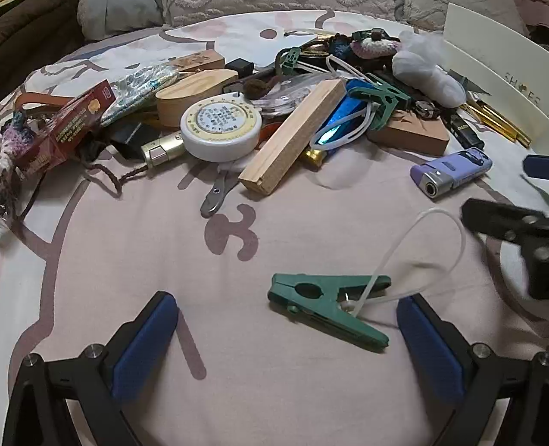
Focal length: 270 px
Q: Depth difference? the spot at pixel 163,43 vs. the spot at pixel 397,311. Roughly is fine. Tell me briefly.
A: Around 9 inches, I think.
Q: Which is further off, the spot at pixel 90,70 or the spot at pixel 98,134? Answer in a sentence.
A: That's the spot at pixel 90,70.
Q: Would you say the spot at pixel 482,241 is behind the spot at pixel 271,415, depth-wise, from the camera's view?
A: Yes
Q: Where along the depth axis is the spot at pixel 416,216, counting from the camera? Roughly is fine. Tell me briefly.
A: 5 inches from the camera.
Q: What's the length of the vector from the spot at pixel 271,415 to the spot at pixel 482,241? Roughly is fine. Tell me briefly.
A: Roughly 5 inches.
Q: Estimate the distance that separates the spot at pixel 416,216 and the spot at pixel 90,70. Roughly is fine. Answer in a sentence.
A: I'd say 19 inches.
